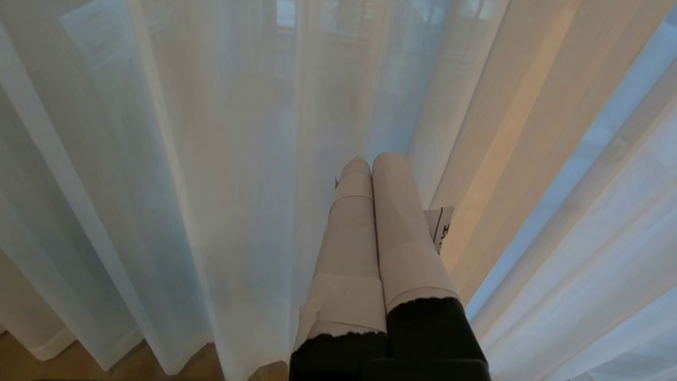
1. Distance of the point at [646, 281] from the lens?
62.7 centimeters
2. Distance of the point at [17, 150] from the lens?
63.1 centimeters
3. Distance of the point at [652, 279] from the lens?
62.0 centimeters
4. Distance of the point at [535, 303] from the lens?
77.4 centimeters
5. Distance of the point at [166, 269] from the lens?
86.1 centimeters
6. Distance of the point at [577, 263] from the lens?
66.5 centimeters
